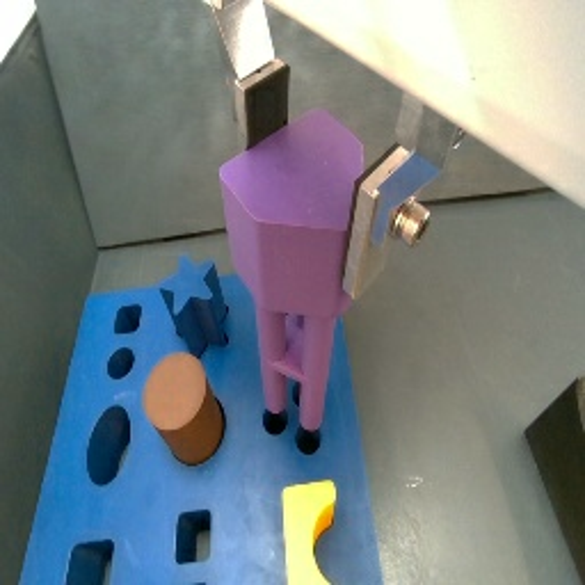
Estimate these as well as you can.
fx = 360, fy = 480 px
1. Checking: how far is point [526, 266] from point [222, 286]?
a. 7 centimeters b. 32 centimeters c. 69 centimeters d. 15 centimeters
b
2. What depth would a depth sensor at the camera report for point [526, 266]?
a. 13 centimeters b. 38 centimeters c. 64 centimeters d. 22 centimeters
b
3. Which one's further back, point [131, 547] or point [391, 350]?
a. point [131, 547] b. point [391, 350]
b
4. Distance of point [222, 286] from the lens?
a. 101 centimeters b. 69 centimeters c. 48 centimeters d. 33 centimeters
d
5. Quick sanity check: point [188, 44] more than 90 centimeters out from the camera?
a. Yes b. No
b
